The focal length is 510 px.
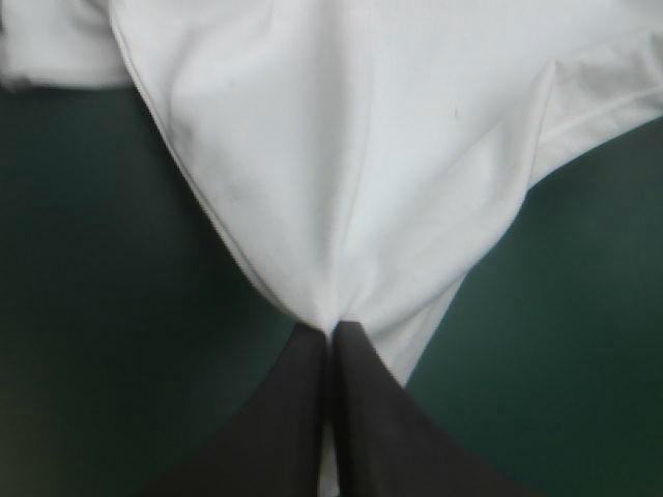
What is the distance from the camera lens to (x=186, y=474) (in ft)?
0.204

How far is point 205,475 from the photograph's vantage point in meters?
0.062

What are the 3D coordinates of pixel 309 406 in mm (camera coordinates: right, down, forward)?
(-3, 30, 83)

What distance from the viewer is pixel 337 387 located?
0.099 meters

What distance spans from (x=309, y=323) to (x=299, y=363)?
0.020 meters

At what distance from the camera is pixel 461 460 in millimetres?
66

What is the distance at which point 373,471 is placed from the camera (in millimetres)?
63

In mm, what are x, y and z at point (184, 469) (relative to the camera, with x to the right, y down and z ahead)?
(-18, 31, 64)

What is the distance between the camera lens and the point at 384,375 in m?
0.091

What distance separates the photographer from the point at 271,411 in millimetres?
79

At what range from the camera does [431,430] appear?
0.074m

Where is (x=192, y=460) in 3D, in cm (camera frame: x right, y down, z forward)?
(-1.7, 3.0, 6.6)

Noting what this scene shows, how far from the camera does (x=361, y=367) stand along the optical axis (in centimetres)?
9.3
